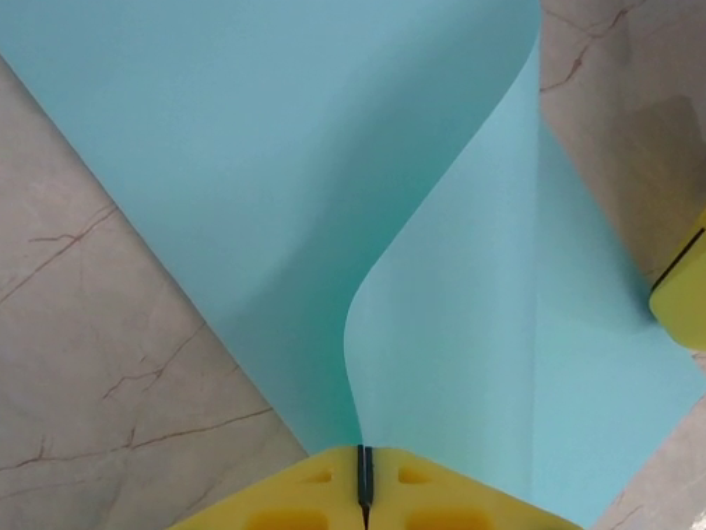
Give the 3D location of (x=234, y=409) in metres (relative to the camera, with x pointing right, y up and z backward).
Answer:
(-0.023, -0.028, -0.108)

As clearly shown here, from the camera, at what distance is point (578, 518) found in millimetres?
131

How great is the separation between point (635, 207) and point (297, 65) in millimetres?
95

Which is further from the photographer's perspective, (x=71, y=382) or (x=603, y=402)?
(x=603, y=402)

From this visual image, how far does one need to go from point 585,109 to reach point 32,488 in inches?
5.86

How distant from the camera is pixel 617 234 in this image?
14.2cm

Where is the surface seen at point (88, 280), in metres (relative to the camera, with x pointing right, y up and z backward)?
(-0.049, -0.003, -0.102)

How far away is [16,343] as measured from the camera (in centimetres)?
9.7

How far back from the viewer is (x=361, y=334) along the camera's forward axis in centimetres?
11.3

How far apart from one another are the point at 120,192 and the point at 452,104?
7.6 centimetres

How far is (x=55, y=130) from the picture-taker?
0.102 meters

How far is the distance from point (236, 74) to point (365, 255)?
46mm

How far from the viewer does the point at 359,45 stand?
0.405ft

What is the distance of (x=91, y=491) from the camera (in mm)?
99

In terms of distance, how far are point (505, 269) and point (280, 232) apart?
0.152 ft

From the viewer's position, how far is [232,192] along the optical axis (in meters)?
0.112

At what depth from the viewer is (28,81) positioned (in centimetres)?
10.2

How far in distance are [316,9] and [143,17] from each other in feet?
0.119

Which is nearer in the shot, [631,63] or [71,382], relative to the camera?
[71,382]

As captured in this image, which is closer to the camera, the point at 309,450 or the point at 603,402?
the point at 309,450

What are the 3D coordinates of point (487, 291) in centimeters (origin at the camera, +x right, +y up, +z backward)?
(2.6, -0.5, -10.8)
